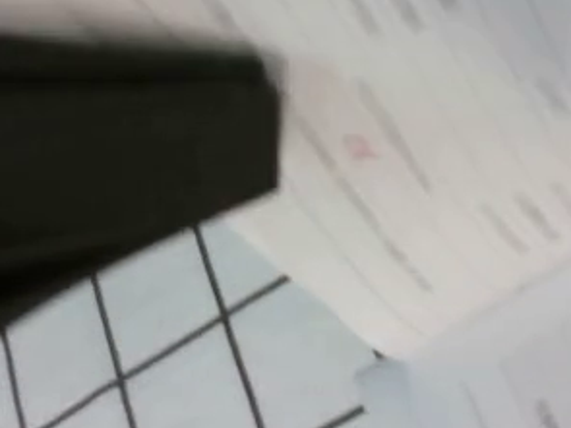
Give me the depth of the point at (70,359).
372 mm, roughly.
Is the point at (130,305) nearer the camera than the point at (484,394) is?
no
Tell me how far it is between the point at (273,285) and the point at (484,394).
I get 84 mm.
Estimate depth: the point at (304,349).
That's 326 mm.
What distance is the point at (308,299) from the camera at?
That's 331 mm.
Could you estimate how far the point at (273,285) is from the camera?
About 340 mm from the camera.
How far off is the point at (117,312) from whoever took this picture?
368 mm, roughly.
